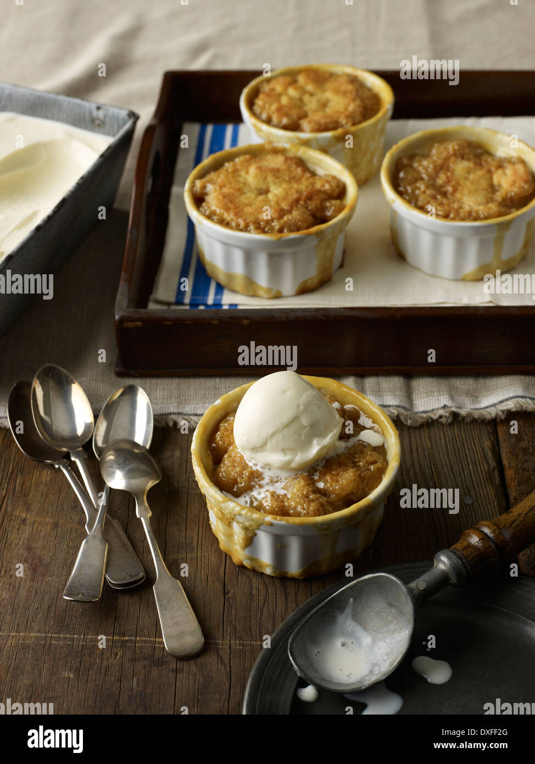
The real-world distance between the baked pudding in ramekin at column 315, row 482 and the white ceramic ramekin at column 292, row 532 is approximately 1.2 in.
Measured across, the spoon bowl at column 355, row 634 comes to 1.7 in.
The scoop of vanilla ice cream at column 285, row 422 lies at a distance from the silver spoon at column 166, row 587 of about 3.9 in.
